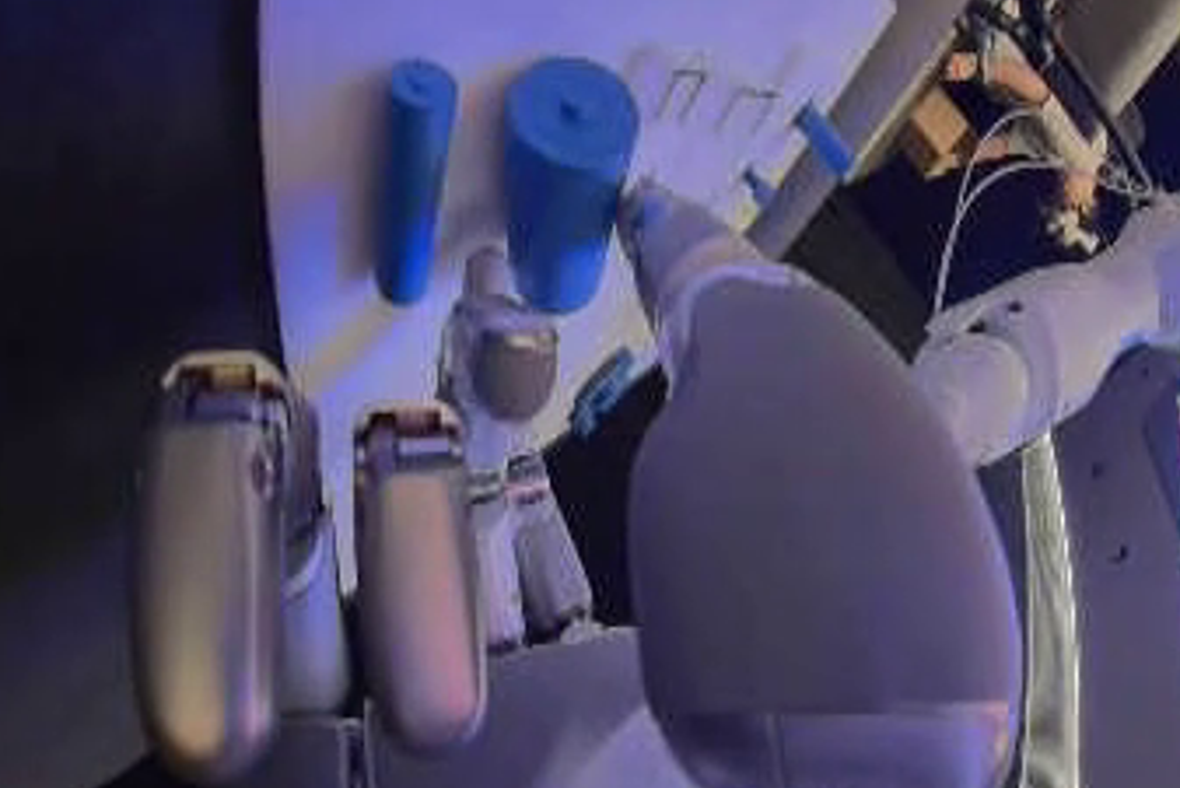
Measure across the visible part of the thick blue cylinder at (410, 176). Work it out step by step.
Real size ≈ 4.6 cm
Edges: (393, 302), (427, 63)
Size in pixels = √((427 − 393)² + (302 − 63)²) = 241 px
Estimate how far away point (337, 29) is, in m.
0.069
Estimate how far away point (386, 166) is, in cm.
8.6
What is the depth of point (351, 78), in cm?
7.8
